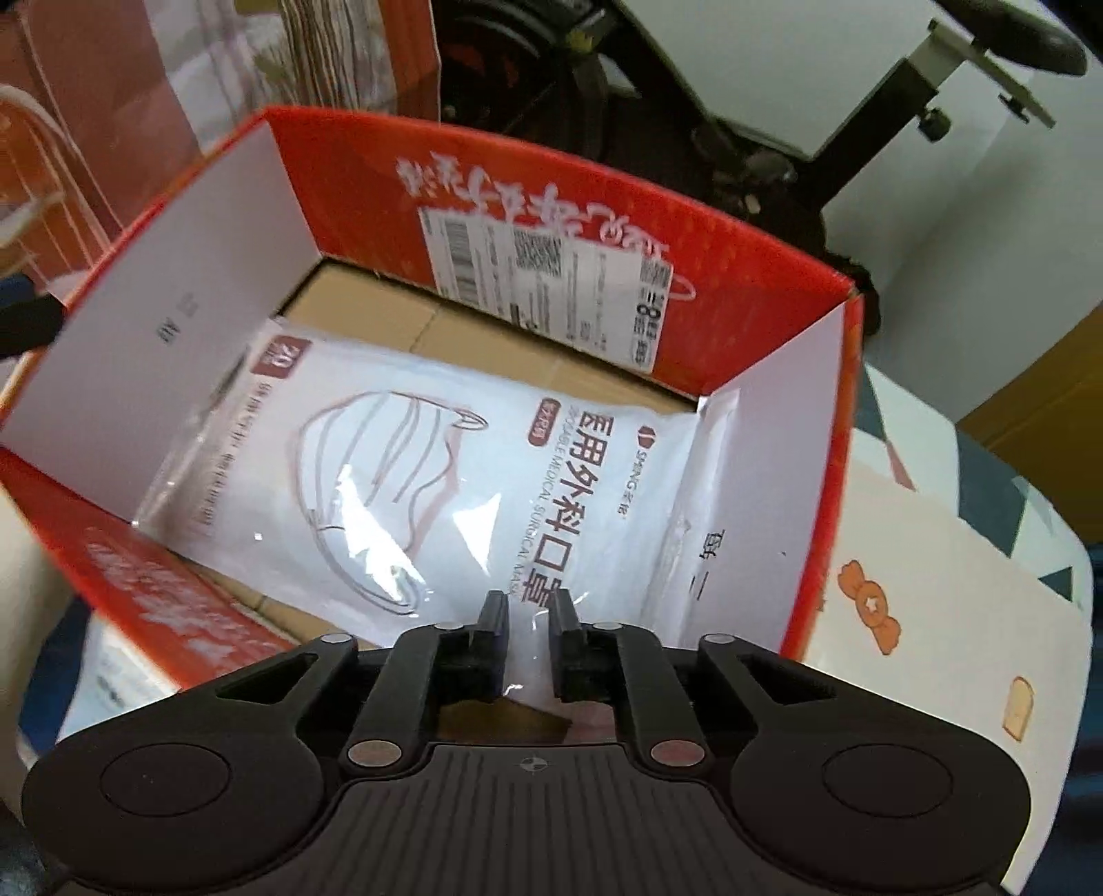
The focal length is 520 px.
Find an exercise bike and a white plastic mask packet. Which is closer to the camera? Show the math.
Exercise bike: pixel (522, 69), depth ≈ 58.6 cm
White plastic mask packet: pixel (369, 486), depth ≈ 21.8 cm
Depths: 21.8 < 58.6
Closer to the camera: white plastic mask packet
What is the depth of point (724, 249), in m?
0.175
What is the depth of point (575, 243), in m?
0.206
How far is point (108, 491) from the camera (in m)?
0.198
